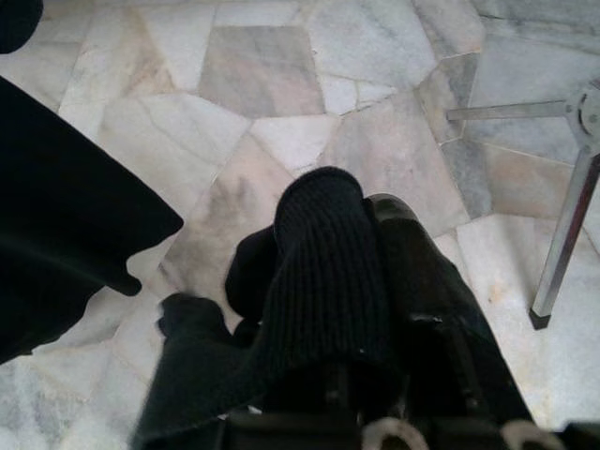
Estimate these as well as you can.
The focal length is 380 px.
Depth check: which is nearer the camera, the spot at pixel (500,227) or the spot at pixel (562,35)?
spot at pixel (500,227)
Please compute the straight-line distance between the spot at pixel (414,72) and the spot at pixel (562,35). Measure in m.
0.345
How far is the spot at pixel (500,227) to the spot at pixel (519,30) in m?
0.481
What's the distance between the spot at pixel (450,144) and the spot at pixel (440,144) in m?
0.021
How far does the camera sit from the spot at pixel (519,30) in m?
0.856
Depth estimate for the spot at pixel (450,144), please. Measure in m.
0.780
